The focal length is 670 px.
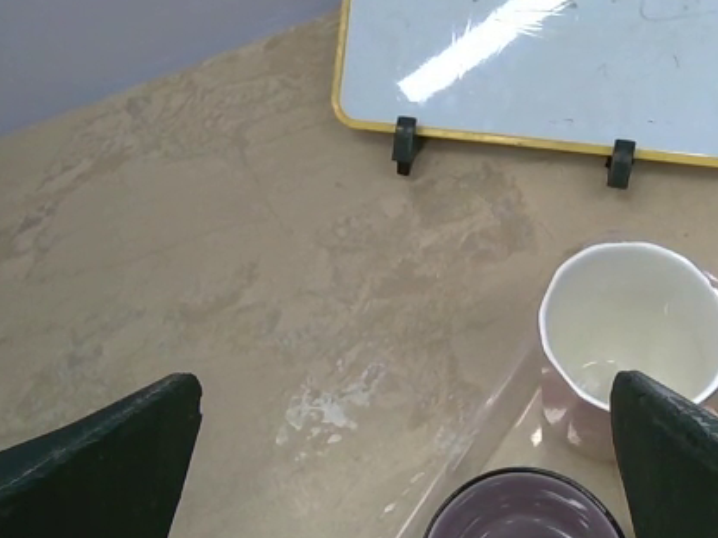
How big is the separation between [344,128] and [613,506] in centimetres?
33.0

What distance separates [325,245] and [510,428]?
0.588 ft

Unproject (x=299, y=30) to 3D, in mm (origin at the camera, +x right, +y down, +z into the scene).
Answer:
(-50, -207, 593)

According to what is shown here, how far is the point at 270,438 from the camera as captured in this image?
40.8cm

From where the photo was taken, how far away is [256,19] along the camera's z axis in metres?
0.59

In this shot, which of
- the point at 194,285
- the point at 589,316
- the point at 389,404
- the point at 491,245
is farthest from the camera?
the point at 194,285

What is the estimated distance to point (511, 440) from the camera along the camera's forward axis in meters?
0.37

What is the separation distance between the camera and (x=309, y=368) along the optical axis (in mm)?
426

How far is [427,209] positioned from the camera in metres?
0.47

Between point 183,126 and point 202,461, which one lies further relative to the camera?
point 183,126

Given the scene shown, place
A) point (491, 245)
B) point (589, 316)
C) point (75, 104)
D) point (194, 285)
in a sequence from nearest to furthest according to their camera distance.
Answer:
point (589, 316) → point (491, 245) → point (194, 285) → point (75, 104)

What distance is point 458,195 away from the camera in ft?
1.53

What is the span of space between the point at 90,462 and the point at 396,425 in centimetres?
30.2

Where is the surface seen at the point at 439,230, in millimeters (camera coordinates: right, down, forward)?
(55, -26, 456)

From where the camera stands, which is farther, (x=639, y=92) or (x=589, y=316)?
(x=639, y=92)

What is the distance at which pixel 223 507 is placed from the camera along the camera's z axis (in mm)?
394

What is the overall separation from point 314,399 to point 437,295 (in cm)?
10.0

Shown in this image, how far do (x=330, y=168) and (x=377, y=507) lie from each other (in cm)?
24.8

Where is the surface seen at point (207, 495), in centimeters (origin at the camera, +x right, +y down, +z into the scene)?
(-8.7, 13.2, 40.0)

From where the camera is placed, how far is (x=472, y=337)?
1.351ft

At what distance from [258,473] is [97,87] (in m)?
0.38

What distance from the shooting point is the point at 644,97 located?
41.9 cm

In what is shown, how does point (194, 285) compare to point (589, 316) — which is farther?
point (194, 285)
